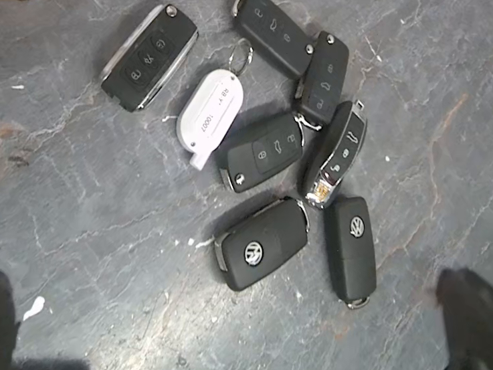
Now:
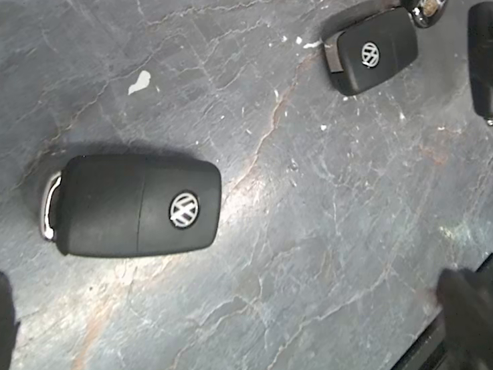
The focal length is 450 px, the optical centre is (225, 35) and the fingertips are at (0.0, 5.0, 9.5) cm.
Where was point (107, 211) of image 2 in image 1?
out of view
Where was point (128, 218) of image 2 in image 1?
out of view
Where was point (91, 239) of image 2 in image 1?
out of view
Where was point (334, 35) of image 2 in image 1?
[222, 235]
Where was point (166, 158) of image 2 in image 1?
out of view
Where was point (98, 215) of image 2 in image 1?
out of view
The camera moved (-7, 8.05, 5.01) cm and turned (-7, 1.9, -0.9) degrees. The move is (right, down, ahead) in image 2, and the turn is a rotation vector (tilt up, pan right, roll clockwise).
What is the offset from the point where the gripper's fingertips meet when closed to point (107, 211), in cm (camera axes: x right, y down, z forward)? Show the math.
In image 1: out of view, so can't triangulate
Depth by eye ~ 15.9 cm
Right of the camera ~ -4.2 cm
Down from the camera ~ 5.8 cm
From the fingertips = (right, down, depth) - fingertips = (-4.2, 5.8, 15.9) - (0.0, 5.0, 9.5) = (-4.2, 0.8, 6.4) cm
Between the fingers? no
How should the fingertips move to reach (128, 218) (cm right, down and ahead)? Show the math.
In image 1: out of view, so can't triangulate
Depth by eye ~ 16.2 cm
Right of the camera ~ -3.5 cm
Down from the camera ~ 6.2 cm
From the fingertips = (right, down, depth) - fingertips = (-3.5, 6.2, 16.2) - (0.0, 5.0, 9.5) = (-3.5, 1.2, 6.7) cm
Between the fingers? no
